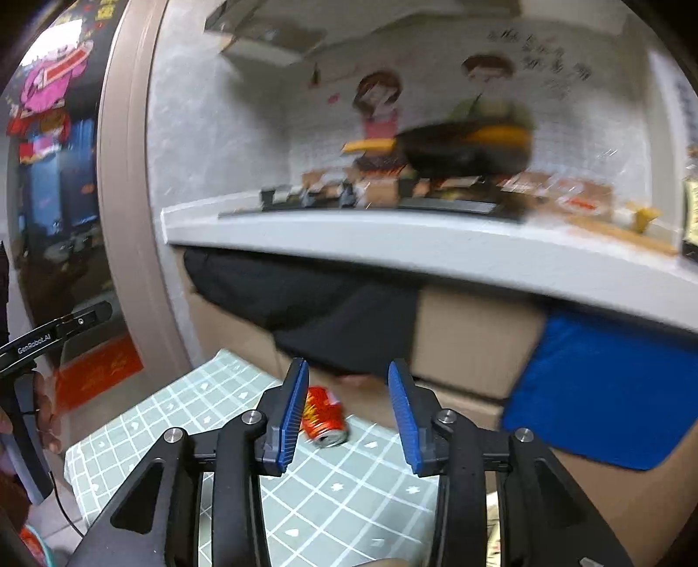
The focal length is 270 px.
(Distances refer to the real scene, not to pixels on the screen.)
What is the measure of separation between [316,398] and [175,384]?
361 mm

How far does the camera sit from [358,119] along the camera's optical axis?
2.792 feet

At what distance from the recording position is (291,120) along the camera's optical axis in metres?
1.011

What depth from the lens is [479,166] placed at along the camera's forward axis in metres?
0.416

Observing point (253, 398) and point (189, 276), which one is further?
point (189, 276)

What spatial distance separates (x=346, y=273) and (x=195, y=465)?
0.316 m

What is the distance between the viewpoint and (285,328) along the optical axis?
470 mm

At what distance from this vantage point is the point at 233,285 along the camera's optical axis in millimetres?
523

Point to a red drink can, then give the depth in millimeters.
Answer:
(325,419), 380 millimeters

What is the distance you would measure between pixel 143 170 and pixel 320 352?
76.8 cm

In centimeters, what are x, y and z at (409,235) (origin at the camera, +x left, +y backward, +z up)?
(-6.3, -27.2, 5.0)

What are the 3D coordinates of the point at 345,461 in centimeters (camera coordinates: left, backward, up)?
(0.5, -35.0, -27.3)

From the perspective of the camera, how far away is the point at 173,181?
697 mm

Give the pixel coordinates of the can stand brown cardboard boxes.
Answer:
(382, 194)

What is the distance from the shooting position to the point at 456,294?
0.287 m

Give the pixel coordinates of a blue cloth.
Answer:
[602,392]

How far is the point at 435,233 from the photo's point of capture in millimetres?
255

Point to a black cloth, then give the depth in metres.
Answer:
(331, 317), 0.390 metres

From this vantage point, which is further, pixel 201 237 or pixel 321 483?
pixel 201 237

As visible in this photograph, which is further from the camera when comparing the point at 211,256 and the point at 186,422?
the point at 211,256

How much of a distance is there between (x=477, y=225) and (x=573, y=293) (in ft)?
0.382
